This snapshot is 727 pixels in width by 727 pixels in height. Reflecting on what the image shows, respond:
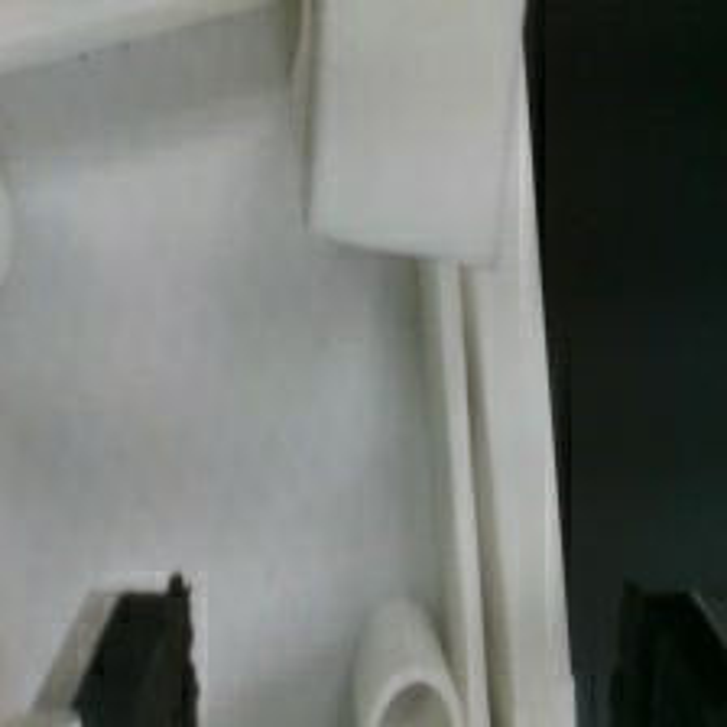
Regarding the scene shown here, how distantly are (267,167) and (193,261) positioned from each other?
28 millimetres

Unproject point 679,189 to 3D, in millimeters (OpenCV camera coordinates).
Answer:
(114, -35, 188)

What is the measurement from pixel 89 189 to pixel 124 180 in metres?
0.010

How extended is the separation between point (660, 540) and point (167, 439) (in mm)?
188

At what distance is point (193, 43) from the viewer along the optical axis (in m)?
0.152

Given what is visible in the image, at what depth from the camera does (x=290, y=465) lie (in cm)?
17.3

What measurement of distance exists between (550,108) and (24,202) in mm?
166

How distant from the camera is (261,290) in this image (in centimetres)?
16.4

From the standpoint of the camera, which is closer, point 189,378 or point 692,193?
point 189,378

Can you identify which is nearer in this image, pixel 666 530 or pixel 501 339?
pixel 501 339

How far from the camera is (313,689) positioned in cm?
18.6

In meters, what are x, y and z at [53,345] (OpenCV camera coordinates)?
(-0.095, -0.002, 0.155)

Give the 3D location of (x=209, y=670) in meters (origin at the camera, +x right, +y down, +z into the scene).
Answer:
(-0.055, 0.061, 0.177)

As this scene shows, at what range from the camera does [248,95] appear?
0.513ft

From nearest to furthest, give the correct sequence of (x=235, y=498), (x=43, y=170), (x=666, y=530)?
(x=43, y=170)
(x=235, y=498)
(x=666, y=530)

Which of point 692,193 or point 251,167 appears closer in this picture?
point 251,167

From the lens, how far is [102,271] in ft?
0.508

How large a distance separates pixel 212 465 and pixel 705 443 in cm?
18.8

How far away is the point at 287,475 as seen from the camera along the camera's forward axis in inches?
6.84

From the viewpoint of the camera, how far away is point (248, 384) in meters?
0.167

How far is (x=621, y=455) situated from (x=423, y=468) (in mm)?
79

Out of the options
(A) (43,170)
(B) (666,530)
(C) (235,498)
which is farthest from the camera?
(B) (666,530)

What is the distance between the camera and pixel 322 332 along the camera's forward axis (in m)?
0.170
